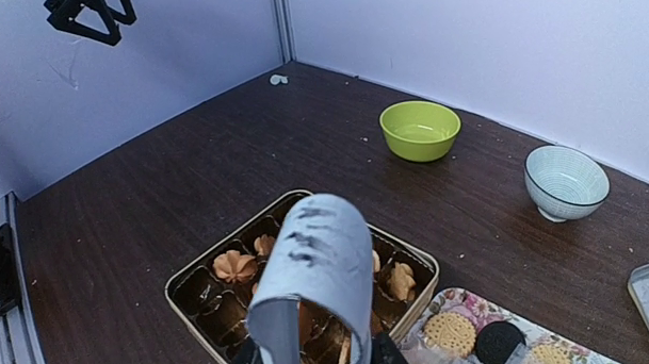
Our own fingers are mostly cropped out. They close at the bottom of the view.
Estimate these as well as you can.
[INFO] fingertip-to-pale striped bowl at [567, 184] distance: 43 cm
